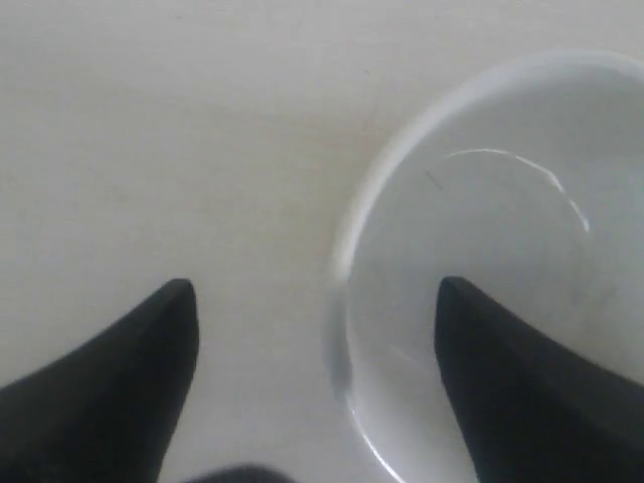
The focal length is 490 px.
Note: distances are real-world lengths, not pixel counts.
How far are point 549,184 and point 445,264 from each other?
46 millimetres

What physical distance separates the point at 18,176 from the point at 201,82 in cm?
6.0

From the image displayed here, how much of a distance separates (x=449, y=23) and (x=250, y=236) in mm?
102

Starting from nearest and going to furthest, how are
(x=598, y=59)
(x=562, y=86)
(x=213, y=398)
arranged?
1. (x=562, y=86)
2. (x=213, y=398)
3. (x=598, y=59)

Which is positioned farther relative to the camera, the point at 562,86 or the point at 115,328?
the point at 562,86

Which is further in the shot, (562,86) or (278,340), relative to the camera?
(278,340)

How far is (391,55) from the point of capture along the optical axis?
171 millimetres

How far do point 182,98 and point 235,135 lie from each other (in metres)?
0.020

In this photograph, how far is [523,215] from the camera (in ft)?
0.590

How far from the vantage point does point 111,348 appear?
8.7 cm

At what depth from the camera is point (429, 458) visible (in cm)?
18.3

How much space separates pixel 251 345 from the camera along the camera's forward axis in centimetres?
16.5

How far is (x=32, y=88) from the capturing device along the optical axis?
0.146 metres

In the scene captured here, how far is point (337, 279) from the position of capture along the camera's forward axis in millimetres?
171

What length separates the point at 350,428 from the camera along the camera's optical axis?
6.93 inches

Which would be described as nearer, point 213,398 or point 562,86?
point 562,86

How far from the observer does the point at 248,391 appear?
0.166m

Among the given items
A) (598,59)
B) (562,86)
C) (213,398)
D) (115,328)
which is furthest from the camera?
(598,59)

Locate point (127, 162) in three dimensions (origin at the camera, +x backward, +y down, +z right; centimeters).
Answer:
(-15.3, -1.7, -5.9)

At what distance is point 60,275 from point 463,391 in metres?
0.119

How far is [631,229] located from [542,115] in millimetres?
48

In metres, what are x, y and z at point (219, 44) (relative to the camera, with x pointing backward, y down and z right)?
(-0.157, -0.055, -0.032)

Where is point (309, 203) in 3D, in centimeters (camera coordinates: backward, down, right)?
(-16.7, -0.5, -0.4)
